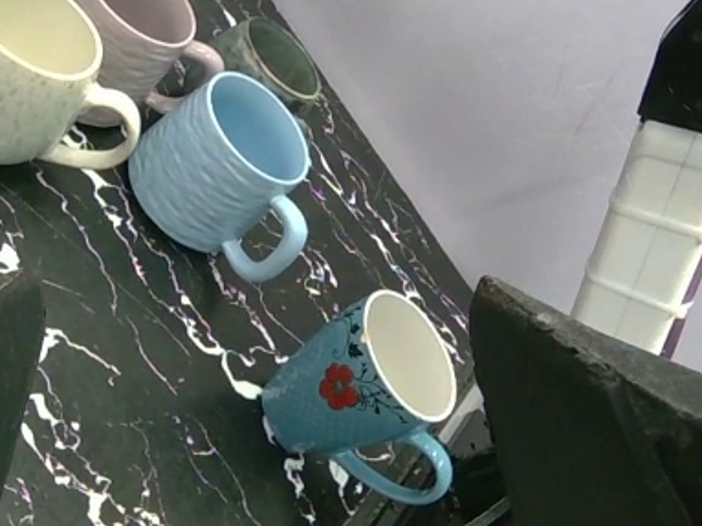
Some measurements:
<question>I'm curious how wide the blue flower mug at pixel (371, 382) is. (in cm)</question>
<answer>My estimate is 11.0 centimetres.</answer>
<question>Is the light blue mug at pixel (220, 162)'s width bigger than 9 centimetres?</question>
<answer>yes</answer>
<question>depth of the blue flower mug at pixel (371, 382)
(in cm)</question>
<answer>I'd say 39.2 centimetres.</answer>
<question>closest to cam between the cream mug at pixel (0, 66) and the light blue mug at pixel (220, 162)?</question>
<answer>Looks like the cream mug.</answer>
